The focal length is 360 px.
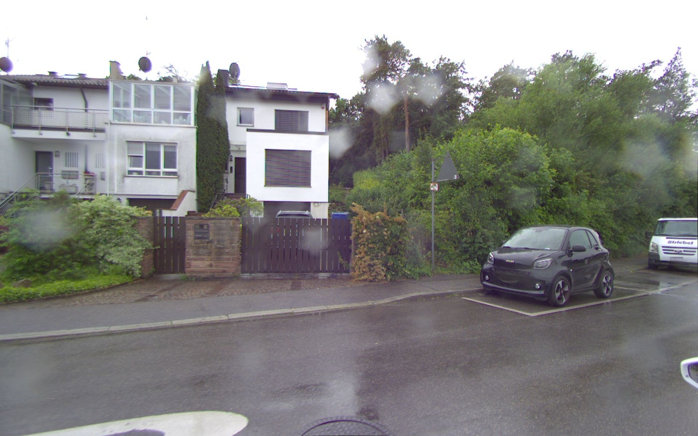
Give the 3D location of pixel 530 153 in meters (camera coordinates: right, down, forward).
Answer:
(6.33, -2.27, 12.65)

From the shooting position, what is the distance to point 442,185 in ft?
39.8

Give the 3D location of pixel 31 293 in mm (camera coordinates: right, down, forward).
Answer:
(-5345, 1172, 5971)

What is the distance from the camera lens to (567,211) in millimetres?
14785

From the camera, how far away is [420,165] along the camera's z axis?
1604cm

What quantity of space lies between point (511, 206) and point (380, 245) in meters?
5.59

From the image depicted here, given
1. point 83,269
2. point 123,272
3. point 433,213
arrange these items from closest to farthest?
point 83,269 < point 123,272 < point 433,213

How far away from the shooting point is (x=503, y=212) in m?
11.6

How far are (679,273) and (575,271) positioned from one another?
28.4 ft

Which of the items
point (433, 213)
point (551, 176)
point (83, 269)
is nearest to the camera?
point (83, 269)

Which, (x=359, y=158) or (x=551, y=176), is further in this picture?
(x=359, y=158)

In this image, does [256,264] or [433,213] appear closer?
[256,264]

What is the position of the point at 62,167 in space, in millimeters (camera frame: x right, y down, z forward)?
(-15524, -2741, 19223)

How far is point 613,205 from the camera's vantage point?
16145 millimetres

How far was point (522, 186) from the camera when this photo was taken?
1182 cm

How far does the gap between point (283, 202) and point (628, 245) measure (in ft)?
58.2

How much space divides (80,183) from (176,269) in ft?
48.7

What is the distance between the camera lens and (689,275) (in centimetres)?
1087

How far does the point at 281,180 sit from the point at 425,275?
422 inches

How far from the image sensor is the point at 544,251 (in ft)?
23.3

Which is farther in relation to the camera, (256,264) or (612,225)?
(612,225)

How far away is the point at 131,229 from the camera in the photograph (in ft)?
27.9

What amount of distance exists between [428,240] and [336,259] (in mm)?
2908
